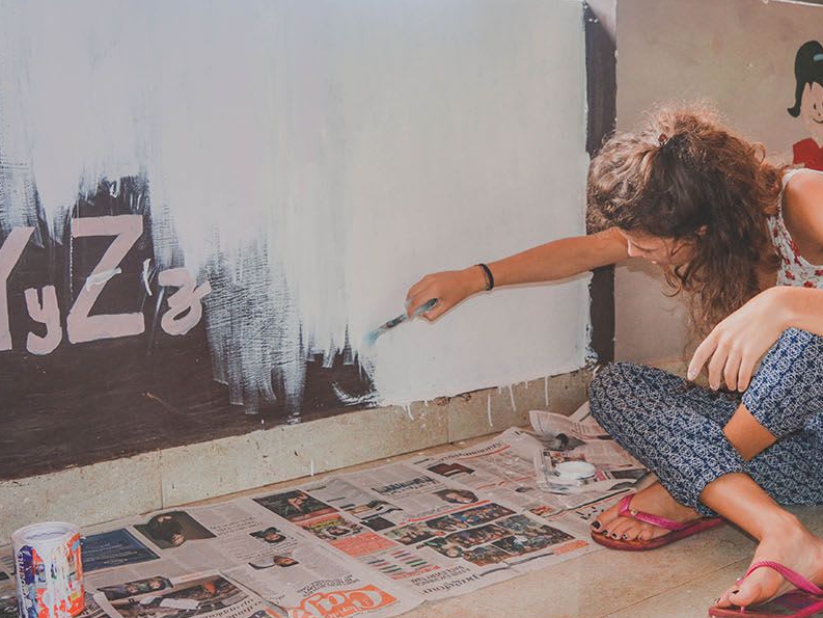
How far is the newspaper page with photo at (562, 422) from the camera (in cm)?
269.5
